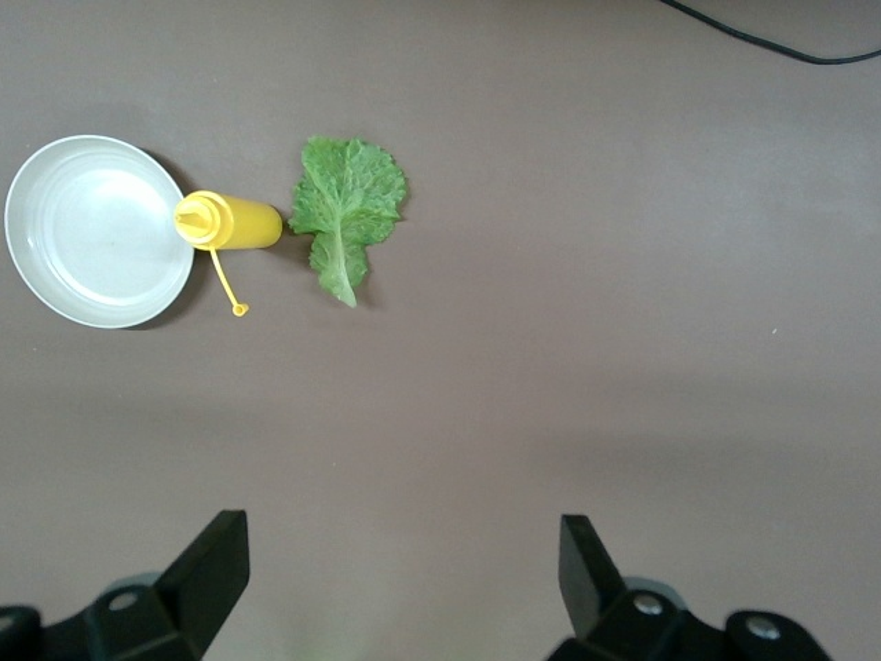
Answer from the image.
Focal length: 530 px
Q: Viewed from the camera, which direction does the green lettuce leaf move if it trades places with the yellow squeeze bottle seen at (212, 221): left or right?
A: left
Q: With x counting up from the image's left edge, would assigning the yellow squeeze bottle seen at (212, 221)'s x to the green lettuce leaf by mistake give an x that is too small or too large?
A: too small
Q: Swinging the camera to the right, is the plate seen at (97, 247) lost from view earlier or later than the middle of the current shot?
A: earlier
